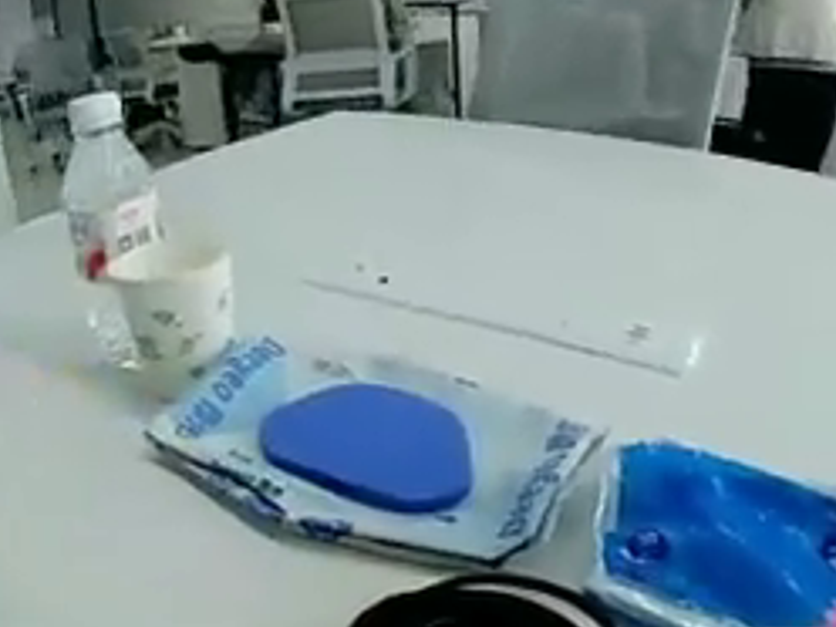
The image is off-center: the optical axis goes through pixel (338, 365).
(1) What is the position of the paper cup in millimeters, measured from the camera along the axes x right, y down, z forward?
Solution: [-123, -47, 383]
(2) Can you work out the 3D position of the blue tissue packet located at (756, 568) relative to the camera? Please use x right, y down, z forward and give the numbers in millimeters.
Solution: [139, 75, 244]
